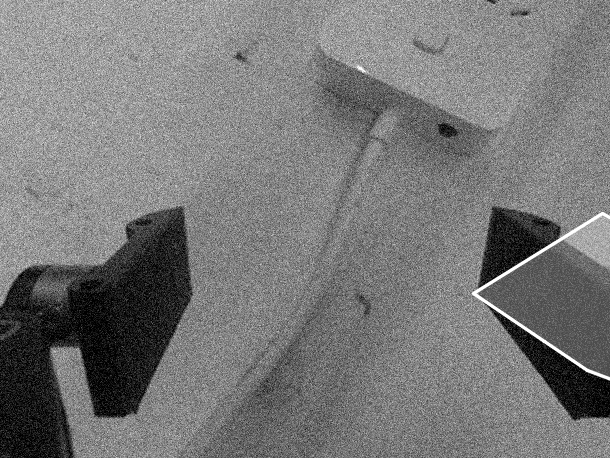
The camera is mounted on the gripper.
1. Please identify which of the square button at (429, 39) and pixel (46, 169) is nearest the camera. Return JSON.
{"answer": "square button at (429, 39)"}
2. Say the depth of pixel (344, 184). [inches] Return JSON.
{"answer_in": 7.6}
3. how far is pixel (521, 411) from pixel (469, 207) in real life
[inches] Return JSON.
{"answer_in": 3.5}
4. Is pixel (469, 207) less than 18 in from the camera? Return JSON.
{"answer": true}
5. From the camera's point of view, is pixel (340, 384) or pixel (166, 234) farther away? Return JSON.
{"answer": "pixel (340, 384)"}
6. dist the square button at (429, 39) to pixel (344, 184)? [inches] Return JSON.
{"answer_in": 2.8}
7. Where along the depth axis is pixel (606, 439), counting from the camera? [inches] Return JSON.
{"answer_in": 6.6}
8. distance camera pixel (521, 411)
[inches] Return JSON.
{"answer_in": 6.8}
